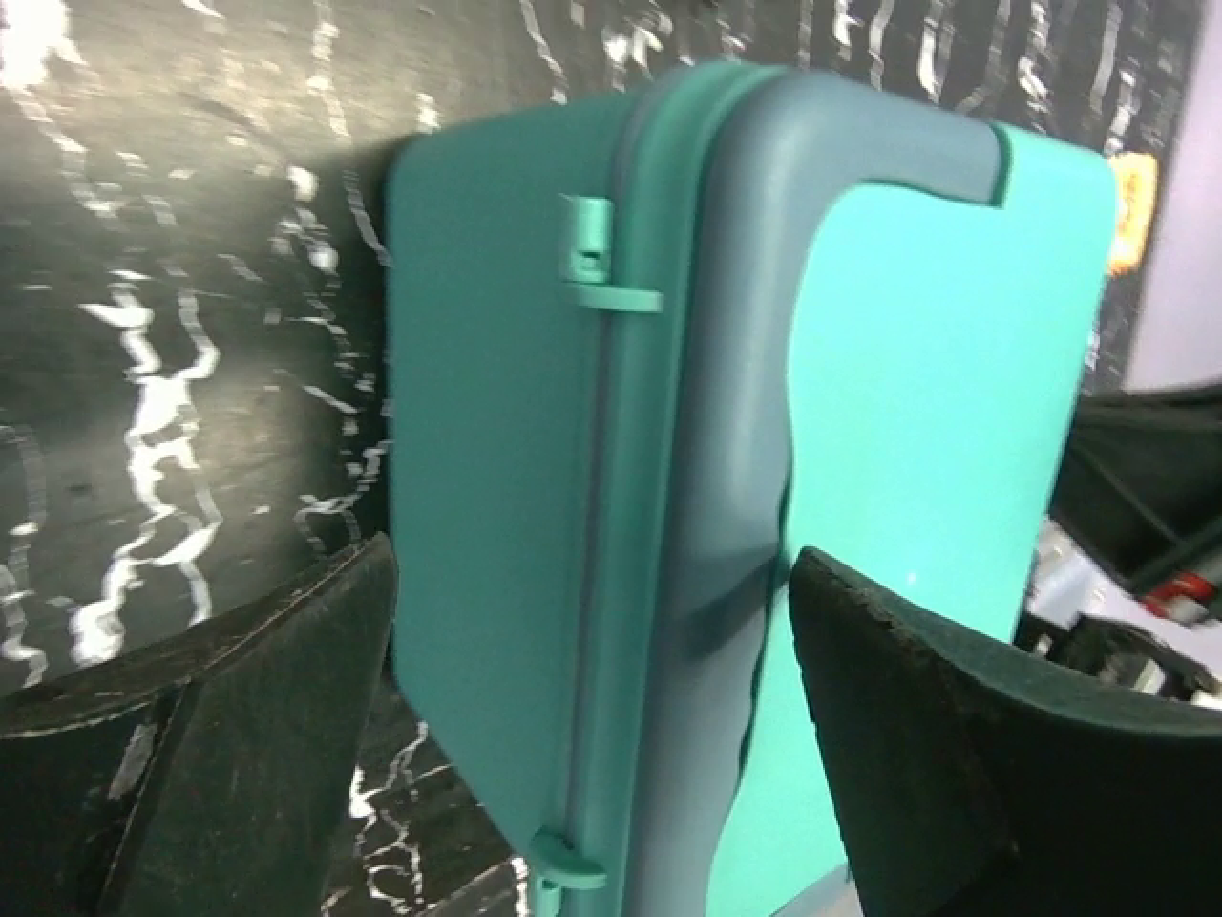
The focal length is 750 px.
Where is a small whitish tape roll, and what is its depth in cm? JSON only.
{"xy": [1135, 170], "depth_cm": 51.8}
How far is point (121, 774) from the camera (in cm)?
6.6
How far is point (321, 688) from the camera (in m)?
0.113
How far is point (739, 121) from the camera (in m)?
0.118
